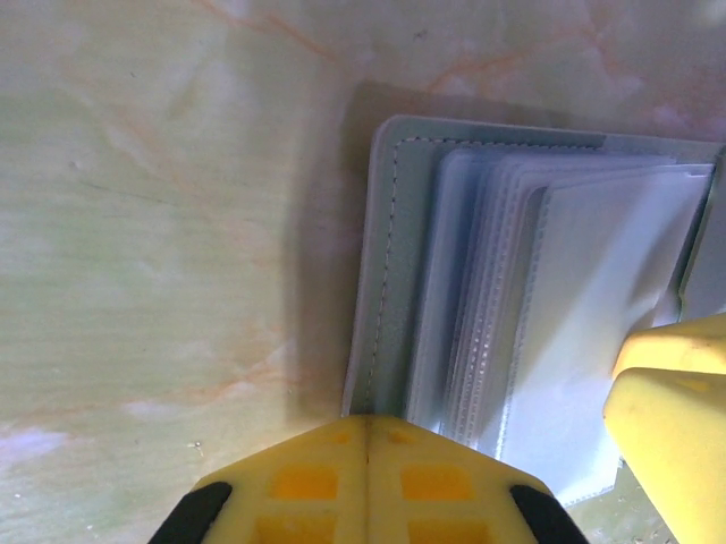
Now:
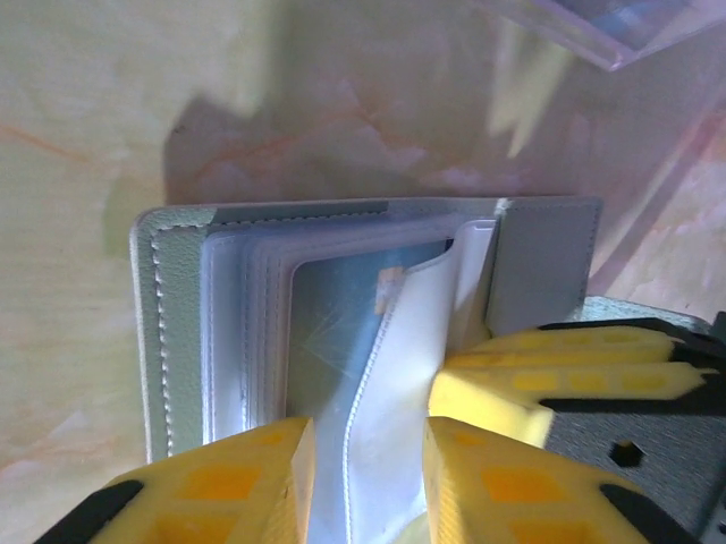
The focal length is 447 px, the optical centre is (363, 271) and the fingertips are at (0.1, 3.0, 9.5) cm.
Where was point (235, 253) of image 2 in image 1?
[471, 173]
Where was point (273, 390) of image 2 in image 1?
[489, 332]
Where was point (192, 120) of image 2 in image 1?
[434, 24]
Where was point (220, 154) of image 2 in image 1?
[454, 66]
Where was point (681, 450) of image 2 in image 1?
out of view
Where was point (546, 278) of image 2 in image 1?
out of view
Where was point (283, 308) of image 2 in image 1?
[512, 236]
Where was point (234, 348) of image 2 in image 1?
[455, 280]
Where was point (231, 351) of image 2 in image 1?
[452, 284]
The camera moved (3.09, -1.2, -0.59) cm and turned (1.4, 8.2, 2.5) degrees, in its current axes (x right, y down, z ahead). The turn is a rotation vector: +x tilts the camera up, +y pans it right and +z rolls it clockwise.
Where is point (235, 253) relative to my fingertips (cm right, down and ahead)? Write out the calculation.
Same point in image 1: (471, 173)
Lens distortion: small
With the camera's turn undone = (471, 173) rotated by (-1.4, -8.2, -2.5) degrees = (401, 183)
Disparity in x = 401 - 235 = 166 px
Pixels from centre = 401 - 363 = 38 px
Depth = (focal length × move right - pixels from centre × move ahead) / disparity = (447 × 3.09 - 38 × (-0.59)) / 166 = (1381.23 - (-22.42)) / 166 = 1403.65 / 166 = 8.5 cm
Right of the camera = (x - centre x) × depth / focal length = (235 - 363) × 8.5 / 447 = -2.4 cm
Down from the camera = (y - centre y) × depth / focal length = (253 - 271) × 8.5 / 447 = -0.3 cm
Offset = (right, down, depth) - fingertips = (-2.4, -0.3, 8.5) - (0.1, 3.0, 9.5) = (-2.5, -3.3, -1.0) cm
Is that point where the fingertips would close? no
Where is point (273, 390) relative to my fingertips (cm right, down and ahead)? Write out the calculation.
Same point in image 1: (489, 332)
Lens distortion: small
With the camera's turn undone = (489, 332) rotated by (-1.4, -8.2, -2.5) degrees = (425, 337)
Disparity in x = 425 - 273 = 152 px
Pixels from centre = 425 - 363 = 62 px
Depth = (focal length × move right - pixels from centre × move ahead) / disparity = (447 × 3.09 - 62 × (-0.59)) / 152 = (1381.23 - (-36.58)) / 152 = 1417.81 / 152 = 9.3 cm
Right of the camera = (x - centre x) × depth / focal length = (273 - 363) × 9.3 / 447 = -1.9 cm
Down from the camera = (y - centre y) × depth / focal length = (390 - 271) × 9.3 / 447 = 2.5 cm
Offset = (right, down, depth) - fingertips = (-1.9, 2.5, 9.3) - (0.1, 3.0, 9.5) = (-2.0, -0.5, -0.2) cm
Is that point where the fingertips would close? yes
